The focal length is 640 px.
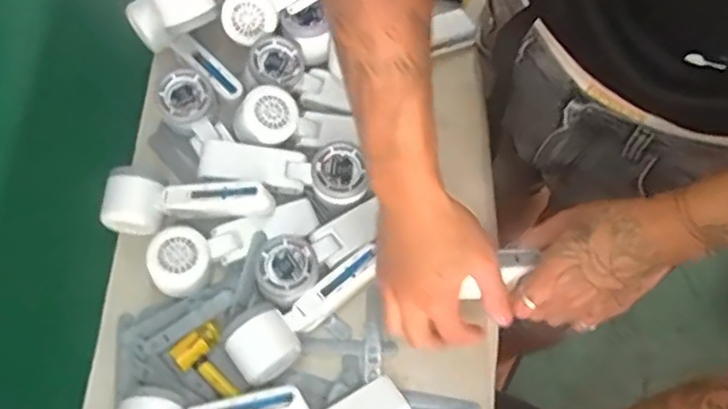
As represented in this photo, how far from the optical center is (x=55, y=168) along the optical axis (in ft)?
2.218

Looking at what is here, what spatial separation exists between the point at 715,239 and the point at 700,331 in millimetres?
1041

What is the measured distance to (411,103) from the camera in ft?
1.513

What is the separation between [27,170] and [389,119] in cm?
41.1

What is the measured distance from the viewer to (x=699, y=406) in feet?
1.784

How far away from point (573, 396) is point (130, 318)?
95.1 centimetres

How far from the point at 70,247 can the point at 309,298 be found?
11.11 inches

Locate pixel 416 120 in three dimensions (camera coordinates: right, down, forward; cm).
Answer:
(3.8, -6.1, 46.6)

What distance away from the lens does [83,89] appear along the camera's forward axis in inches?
27.93

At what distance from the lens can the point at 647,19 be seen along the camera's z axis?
39.5 centimetres

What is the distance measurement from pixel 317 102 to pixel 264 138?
0.260 feet

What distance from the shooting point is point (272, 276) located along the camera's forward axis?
1.936 feet

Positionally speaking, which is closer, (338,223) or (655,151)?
(655,151)

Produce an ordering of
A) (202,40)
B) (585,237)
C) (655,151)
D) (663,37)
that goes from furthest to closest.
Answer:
(202,40) > (655,151) > (585,237) > (663,37)

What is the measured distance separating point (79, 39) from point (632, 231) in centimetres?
61.5

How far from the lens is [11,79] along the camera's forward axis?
894 millimetres

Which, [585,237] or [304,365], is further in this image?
[304,365]

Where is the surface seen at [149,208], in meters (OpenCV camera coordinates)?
(-0.207, 0.004, 0.621)

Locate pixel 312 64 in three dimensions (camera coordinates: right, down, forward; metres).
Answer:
(-0.056, -0.152, 0.698)

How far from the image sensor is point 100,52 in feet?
2.396

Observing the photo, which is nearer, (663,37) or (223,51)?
(663,37)

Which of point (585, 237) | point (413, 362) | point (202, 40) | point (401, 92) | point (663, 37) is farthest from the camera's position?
point (202, 40)

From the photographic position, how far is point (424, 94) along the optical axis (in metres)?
0.463
